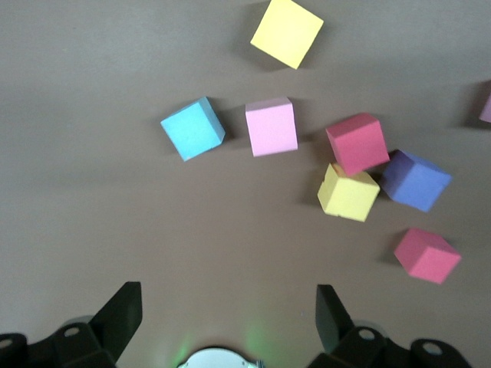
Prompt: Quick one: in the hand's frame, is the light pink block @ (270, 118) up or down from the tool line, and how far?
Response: up 130 mm

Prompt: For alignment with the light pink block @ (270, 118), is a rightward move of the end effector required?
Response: yes

